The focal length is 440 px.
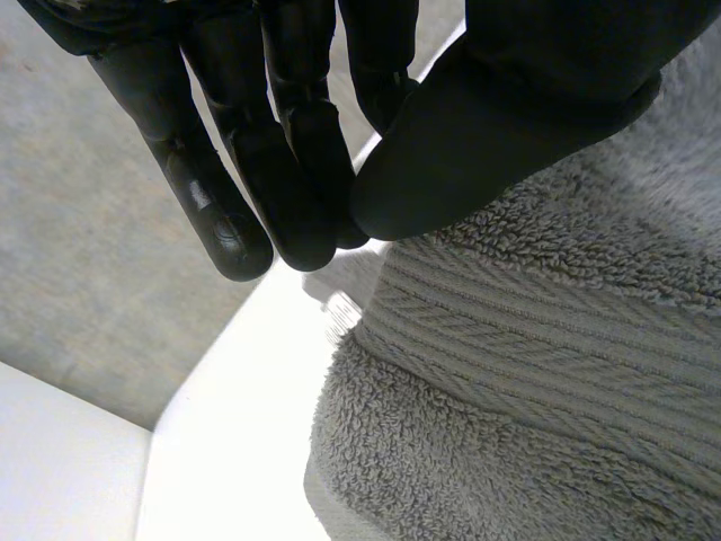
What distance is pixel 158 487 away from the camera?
0.478 m

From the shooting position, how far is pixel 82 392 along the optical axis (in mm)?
609

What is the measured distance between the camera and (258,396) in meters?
0.416

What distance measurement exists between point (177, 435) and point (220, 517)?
0.745ft

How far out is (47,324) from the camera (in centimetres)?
57.6

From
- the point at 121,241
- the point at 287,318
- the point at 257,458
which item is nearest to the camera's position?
the point at 257,458

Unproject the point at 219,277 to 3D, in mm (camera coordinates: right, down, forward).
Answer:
(-207, 5, 641)

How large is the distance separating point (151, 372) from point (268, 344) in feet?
0.875

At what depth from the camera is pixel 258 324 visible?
54.5cm

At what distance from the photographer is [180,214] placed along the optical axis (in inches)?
23.83

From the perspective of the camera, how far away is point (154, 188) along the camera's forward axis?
0.587 m

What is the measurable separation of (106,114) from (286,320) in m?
0.354

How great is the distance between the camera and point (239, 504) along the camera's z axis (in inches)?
12.87

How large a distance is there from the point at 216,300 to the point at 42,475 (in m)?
0.284

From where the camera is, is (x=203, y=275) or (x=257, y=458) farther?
(x=203, y=275)

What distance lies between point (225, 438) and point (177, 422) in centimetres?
19.0

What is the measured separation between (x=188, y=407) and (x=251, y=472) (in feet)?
0.870

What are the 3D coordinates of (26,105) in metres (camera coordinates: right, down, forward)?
(-0.397, -0.200, 0.520)

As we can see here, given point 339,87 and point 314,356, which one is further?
point 339,87

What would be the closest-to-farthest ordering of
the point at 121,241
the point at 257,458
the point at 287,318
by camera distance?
the point at 257,458 → the point at 287,318 → the point at 121,241

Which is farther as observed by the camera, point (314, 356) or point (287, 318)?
point (287, 318)

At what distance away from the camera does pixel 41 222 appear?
550 millimetres

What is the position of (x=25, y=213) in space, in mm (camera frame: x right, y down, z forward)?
(-416, -75, 542)
